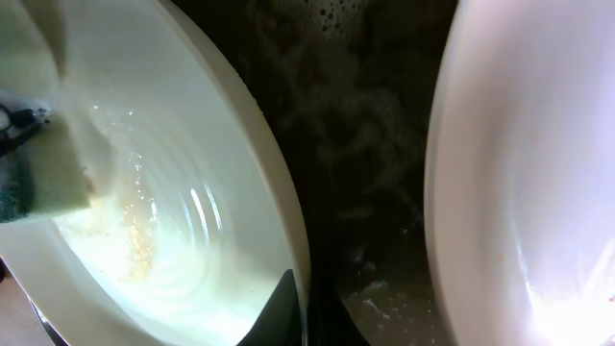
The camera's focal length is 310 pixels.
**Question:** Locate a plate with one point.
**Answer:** [192, 192]

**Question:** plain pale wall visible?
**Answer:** No

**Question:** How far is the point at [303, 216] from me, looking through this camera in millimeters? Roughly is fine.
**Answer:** 92 mm

